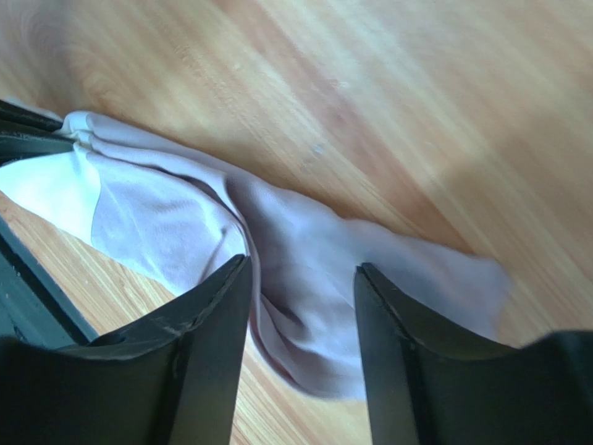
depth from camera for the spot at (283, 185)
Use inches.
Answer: roughly 6.9 inches
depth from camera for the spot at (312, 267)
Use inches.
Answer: roughly 6.9 inches
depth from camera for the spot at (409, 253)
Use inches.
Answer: roughly 5.9 inches
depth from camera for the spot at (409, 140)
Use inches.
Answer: roughly 5.6 inches
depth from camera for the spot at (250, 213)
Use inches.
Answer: roughly 7.0 inches
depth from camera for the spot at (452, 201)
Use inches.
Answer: roughly 5.6 inches
